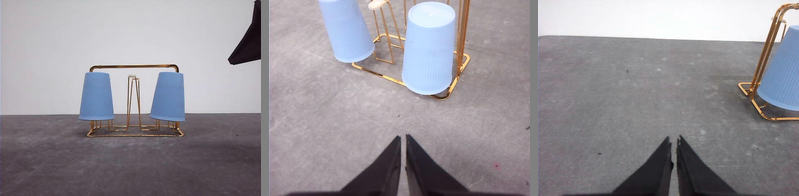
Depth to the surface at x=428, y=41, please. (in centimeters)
22.4 centimeters
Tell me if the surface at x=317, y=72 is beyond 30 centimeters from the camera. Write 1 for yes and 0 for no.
1
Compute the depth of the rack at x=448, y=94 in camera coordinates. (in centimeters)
32.5 centimeters
